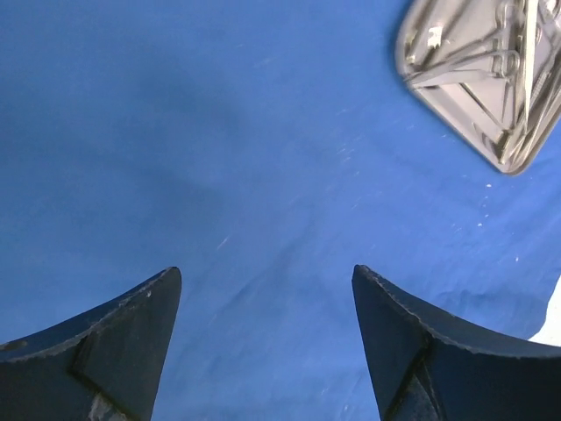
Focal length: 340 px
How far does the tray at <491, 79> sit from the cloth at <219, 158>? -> about 26.2 centimetres
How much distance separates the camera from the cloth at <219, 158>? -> about 23.1 centimetres
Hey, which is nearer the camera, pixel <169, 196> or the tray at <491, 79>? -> pixel <169, 196>
